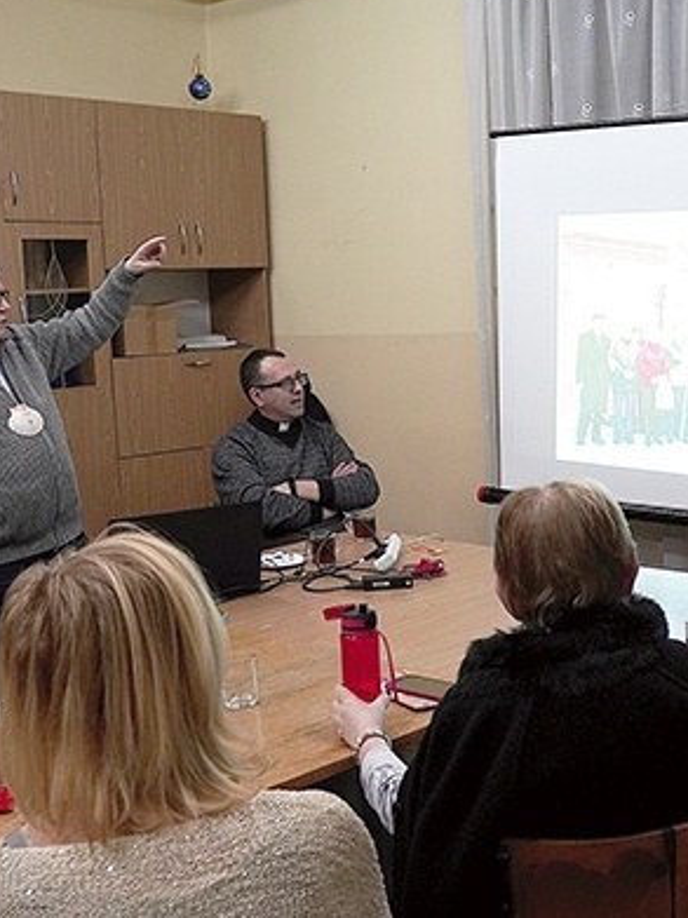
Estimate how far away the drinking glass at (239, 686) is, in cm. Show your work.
Edges: (241, 658), (241, 710)
Actual span ≈ 9.5 cm
Apparent span = 710 - 658 = 52 px
Focal length ≈ 1190 px
Distance = focal length * actual span / apparent span = 1190 * 9.5 / 52 = 217.4 cm
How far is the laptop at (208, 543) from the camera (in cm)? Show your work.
Edges: (115, 521), (260, 509)
Actual span ≈ 34.9 cm
Apparent span = sqrt((260 - 115)^2 + (521 - 509)^2) = 145 px
Distance = focal length * actual span / apparent span = 1190 * 34.9 / 145 = 286.4 cm
